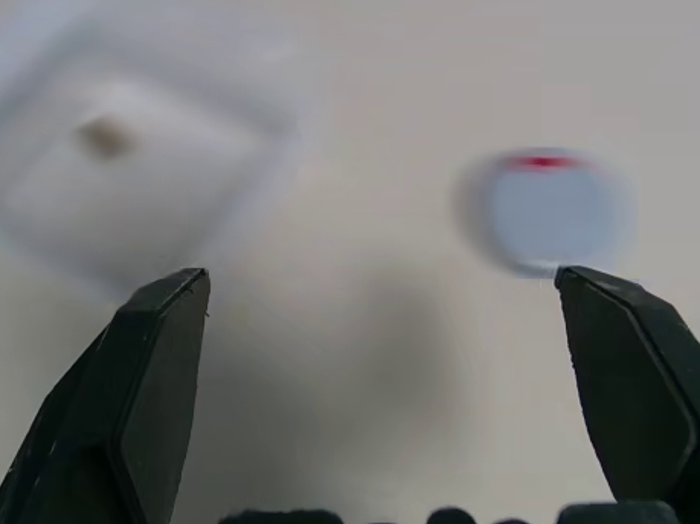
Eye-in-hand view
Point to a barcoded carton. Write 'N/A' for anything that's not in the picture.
N/A

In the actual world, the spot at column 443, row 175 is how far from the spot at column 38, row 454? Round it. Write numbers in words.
seventeen centimetres

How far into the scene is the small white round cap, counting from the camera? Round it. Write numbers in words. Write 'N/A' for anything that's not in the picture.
twenty-one centimetres

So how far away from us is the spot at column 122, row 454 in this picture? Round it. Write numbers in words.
eight centimetres

